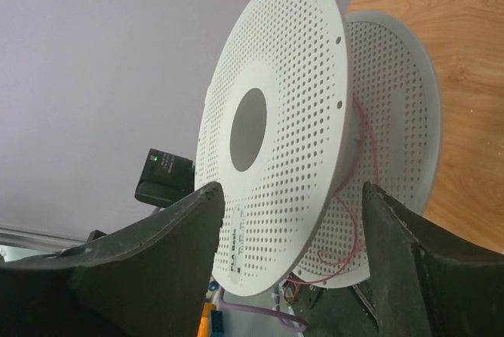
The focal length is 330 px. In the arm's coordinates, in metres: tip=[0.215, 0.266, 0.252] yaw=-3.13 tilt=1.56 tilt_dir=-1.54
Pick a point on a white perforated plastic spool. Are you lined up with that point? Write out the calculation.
White perforated plastic spool: pixel (395, 78)
Where the gripper would land if it went straight down: (300, 193)
Error right in the picture ≈ 0.034 m
Error up in the picture ≈ 0.074 m
Picture right, in the arm's axes = (cos(yaw), sin(yaw)) = (cos(-3.13), sin(-3.13)) = (-1.000, -0.012)
Picture up, in the arm's axes = (-sin(yaw), cos(yaw)) = (0.012, -1.000)
Move = error right × picture right + error up × picture up = 0.034 × (-1.000, -0.012) + 0.074 × (0.012, -1.000) = (-0.033, -0.074) m
New position = tip + move = (0.215, 0.266) + (-0.033, -0.074) = (0.182, 0.192) m
Distance to move = √((-0.033)² + (-0.074)²) = 0.081 m
Lined up (within 0.02 m)? 0.081 ≥ 0.02, so no
